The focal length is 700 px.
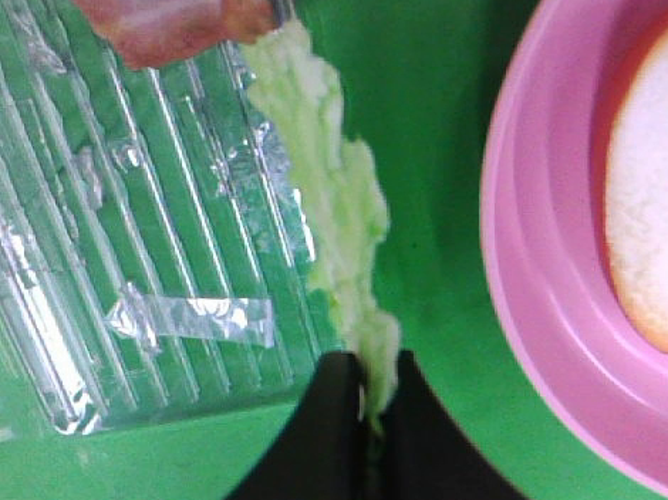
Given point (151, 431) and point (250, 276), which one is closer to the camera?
point (250, 276)

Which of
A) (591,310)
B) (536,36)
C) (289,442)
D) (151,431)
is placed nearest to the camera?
(289,442)

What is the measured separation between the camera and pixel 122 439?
0.833 ft

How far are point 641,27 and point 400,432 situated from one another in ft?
0.418

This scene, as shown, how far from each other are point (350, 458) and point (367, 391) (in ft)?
0.050

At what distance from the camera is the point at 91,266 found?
0.741ft

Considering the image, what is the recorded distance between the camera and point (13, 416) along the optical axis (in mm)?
254

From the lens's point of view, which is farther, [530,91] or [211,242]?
[211,242]

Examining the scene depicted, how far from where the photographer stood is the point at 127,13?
0.186 metres

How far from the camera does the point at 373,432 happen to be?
4.04 inches

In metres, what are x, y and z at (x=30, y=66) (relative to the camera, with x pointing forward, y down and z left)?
(0.200, -0.052, 0.085)

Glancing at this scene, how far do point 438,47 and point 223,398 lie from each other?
13.6 cm

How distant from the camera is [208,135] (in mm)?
203

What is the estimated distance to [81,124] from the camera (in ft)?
0.676

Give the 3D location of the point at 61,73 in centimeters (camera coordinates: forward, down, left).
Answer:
(20.0, -5.0, 7.7)

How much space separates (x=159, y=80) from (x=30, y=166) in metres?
0.050

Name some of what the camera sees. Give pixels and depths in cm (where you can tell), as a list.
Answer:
- lettuce leaf (323,164)
- plate (535,235): 19.1 cm

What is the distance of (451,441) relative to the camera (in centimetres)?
8.8
